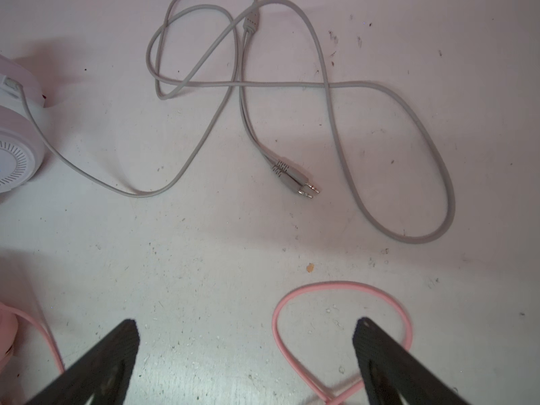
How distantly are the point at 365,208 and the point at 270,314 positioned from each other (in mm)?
121

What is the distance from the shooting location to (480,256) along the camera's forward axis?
19.8 cm

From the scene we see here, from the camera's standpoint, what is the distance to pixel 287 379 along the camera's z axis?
192 mm

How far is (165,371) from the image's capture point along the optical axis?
202 mm

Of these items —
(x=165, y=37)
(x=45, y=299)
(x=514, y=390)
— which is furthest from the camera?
(x=165, y=37)

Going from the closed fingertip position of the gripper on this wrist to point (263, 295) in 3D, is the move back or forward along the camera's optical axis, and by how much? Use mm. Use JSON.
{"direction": "forward", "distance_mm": 113}

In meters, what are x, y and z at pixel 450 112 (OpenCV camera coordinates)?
(0.160, -0.076, 0.222)

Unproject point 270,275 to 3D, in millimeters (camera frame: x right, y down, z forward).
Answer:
(-1, 63, 209)

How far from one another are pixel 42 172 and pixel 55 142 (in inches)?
1.58

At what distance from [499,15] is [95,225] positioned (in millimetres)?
448

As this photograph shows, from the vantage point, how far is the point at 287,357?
194 millimetres

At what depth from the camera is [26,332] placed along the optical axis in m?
0.221

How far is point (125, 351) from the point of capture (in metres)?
0.078

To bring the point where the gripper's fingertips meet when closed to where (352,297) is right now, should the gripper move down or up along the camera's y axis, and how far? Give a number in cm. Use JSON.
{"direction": "down", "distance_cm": 2.5}

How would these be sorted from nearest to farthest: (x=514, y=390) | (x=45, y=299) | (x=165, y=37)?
1. (x=514, y=390)
2. (x=45, y=299)
3. (x=165, y=37)

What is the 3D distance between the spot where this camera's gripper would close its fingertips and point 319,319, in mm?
125

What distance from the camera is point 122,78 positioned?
0.272m

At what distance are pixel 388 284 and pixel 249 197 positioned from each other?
5.47 inches

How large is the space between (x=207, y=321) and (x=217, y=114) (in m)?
0.197

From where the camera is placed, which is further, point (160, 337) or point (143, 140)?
point (143, 140)

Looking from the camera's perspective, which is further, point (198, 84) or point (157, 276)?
point (198, 84)

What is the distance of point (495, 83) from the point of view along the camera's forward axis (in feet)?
0.731

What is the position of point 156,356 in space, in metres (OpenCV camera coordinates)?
(-0.108, 0.137, 0.205)

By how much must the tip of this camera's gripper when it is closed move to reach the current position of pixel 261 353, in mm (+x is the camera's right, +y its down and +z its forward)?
(3, 72, 104)

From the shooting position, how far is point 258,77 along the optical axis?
25.0cm

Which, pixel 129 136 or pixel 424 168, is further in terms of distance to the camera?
pixel 129 136

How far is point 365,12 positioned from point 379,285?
258 mm
